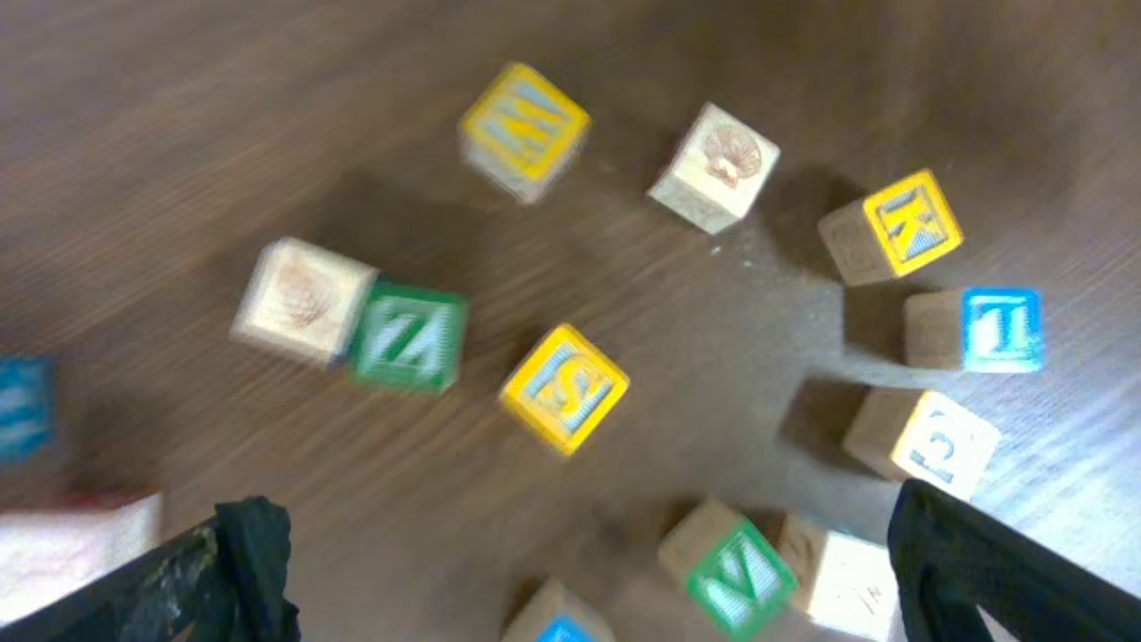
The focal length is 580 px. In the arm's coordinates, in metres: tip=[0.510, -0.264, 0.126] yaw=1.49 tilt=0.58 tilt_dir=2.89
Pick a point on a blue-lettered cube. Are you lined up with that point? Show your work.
Blue-lettered cube: pixel (976, 323)
Spot straight below the gripper: (529, 446)
Offset right in the picture ≈ 0.166 m
Offset up in the picture ≈ 0.048 m
Picture right, in the arm's axes = (cos(yaw), sin(yaw)) = (cos(1.49), sin(1.49)) = (0.081, 0.997)
Picture up, in the arm's axes = (-sin(yaw), cos(yaw)) = (-0.997, 0.081)
Move = offset right · picture right + offset up · picture up = 0.166 · (0.081, 0.997) + 0.048 · (-0.997, 0.081) = (-0.034, 0.169) m
New position = tip + move = (0.510, -0.264) + (-0.034, 0.169) = (0.476, -0.095) m
Length of the move = √((-0.034)² + 0.169²) = 0.172 m
Lined up (within 0.02 m)? 0.172 ≥ 0.02, so no
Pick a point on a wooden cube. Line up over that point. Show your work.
Wooden cube: pixel (706, 188)
Spot straight below the gripper: (529, 446)
Offset right in the picture ≈ 0.061 m
Offset up in the picture ≈ 0.094 m
Picture right, in the arm's axes = (cos(yaw), sin(yaw)) = (cos(1.49), sin(1.49)) = (0.081, 0.997)
Picture up, in the arm's axes = (-sin(yaw), cos(yaw)) = (-0.997, 0.081)
Move = offset right · picture right + offset up · picture up = 0.061 · (0.081, 0.997) + 0.094 · (-0.997, 0.081) = (-0.089, 0.068) m
New position = tip + move = (0.510, -0.264) + (-0.089, 0.068) = (0.421, -0.196) m
Length of the move = √((-0.089)² + 0.068²) = 0.112 m
Lined up already (within 0.02 m)? 0.112 ≥ 0.02, so no
